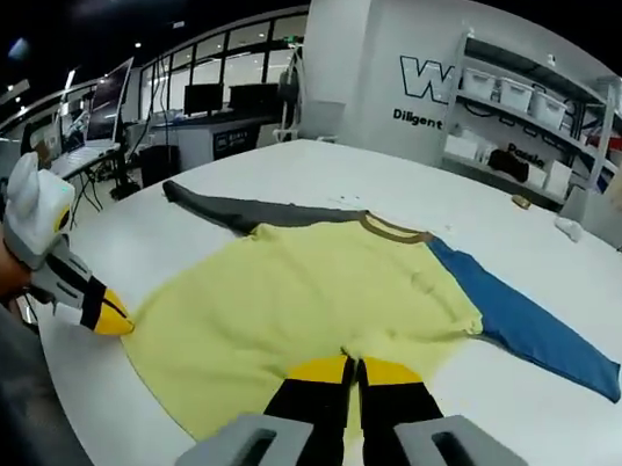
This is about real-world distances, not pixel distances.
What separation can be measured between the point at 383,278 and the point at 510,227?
1.494 feet

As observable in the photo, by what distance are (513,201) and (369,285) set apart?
79.7cm

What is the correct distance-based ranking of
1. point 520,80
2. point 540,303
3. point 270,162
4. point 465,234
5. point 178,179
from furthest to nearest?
point 520,80 > point 270,162 > point 178,179 > point 465,234 > point 540,303

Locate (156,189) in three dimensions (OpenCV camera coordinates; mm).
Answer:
(-405, -116, 537)

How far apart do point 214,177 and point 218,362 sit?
51.4 cm

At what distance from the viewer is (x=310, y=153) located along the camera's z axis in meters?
0.86

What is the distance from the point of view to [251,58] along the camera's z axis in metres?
3.12

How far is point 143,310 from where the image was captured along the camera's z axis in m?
0.22

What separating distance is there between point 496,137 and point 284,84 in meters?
2.24

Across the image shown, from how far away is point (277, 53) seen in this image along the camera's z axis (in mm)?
2908

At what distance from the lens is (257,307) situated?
0.788 feet

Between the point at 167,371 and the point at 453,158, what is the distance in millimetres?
2066

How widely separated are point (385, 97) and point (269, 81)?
1.89 meters

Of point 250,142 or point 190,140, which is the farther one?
point 250,142

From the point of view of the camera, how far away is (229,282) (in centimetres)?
27.2

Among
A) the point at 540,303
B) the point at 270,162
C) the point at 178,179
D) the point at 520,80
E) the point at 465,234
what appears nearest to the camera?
the point at 540,303

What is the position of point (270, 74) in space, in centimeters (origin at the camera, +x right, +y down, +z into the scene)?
(-67.6, -236.9, 309.5)

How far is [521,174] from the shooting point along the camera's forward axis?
137.2cm

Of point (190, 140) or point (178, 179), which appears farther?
point (190, 140)

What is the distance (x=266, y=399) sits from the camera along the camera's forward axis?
15.8 cm

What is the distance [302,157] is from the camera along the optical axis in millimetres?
813

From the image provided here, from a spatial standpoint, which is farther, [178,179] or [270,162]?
[270,162]

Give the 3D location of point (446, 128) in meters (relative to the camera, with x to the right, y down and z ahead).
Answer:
(1.028, -0.850, 1.586)
